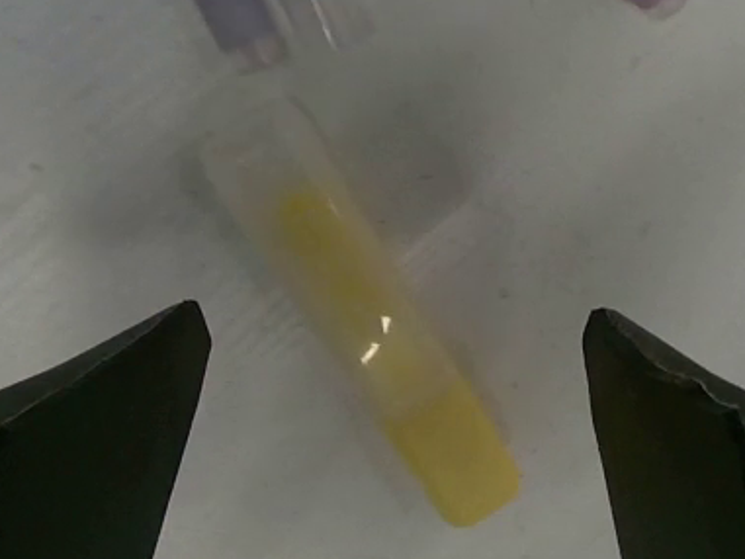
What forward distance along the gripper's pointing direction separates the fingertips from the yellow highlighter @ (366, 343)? 1.0cm
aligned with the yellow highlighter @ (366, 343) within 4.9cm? yes
